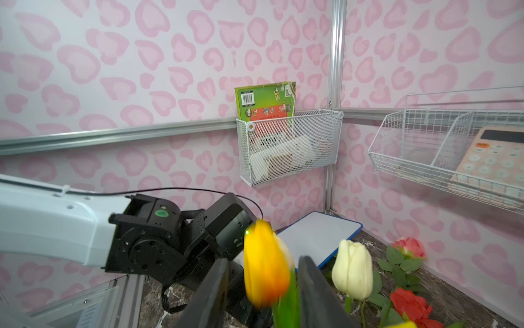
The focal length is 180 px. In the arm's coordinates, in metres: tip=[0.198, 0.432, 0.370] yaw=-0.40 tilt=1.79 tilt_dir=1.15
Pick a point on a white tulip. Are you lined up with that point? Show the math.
White tulip: pixel (352, 275)
Spot straight below the gripper: (263, 300)
Error right in the image ≈ 0.078 m
Error up in the image ≈ 0.058 m
Image right, in the arm's axes = (cos(yaw), sin(yaw)) = (cos(-0.40), sin(-0.40)) = (0.921, -0.389)
Image up, in the arm's axes = (-sin(yaw), cos(yaw)) = (0.389, 0.921)
Move = error right × image right + error up × image up = 0.078 × (0.921, -0.389) + 0.058 × (0.389, 0.921) = (0.094, 0.023) m
New position = tip + move = (0.198, 0.432) + (0.094, 0.023) = (0.292, 0.455) m
Distance to move = √(0.094² + 0.023²) = 0.097 m
Lined up (within 0.02 m)? 0.097 ≥ 0.02, so no
